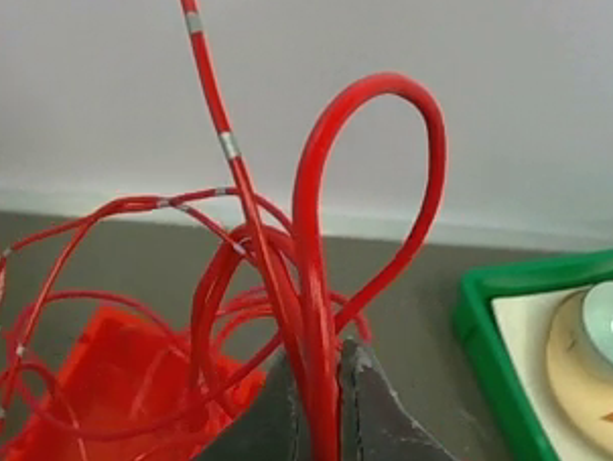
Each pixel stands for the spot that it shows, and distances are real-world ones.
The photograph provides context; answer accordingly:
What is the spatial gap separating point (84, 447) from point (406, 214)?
41.0cm

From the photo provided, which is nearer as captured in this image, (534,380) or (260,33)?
(260,33)

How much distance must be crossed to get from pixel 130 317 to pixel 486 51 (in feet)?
1.201

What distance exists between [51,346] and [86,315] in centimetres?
4.0

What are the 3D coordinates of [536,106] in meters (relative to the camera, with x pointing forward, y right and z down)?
(0.737, 0.215, -0.115)

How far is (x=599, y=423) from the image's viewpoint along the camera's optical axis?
73.2cm

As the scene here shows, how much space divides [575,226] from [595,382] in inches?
8.80

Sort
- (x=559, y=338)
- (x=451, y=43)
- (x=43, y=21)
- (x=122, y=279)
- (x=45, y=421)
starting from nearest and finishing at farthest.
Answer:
(x=45, y=421)
(x=43, y=21)
(x=451, y=43)
(x=122, y=279)
(x=559, y=338)

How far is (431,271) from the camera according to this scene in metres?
0.818

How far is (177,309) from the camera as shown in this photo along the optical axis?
27.88 inches

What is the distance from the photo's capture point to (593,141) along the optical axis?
2.588ft

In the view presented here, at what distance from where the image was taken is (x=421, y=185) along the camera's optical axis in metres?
0.811

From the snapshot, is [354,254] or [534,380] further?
[354,254]

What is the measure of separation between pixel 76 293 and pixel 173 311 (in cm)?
8.5

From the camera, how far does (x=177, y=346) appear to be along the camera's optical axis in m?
0.602

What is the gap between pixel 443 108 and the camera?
0.725 meters

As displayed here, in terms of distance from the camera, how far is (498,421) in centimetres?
72.9

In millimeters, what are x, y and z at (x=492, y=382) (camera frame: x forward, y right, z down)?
(723, 171, 141)

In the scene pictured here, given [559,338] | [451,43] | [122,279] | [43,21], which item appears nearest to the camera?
[43,21]

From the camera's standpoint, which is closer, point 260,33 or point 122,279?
point 260,33

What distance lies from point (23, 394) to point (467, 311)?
1.307ft

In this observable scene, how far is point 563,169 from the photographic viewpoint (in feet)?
2.692

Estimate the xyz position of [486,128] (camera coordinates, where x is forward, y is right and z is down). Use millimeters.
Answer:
(755, 171, -96)
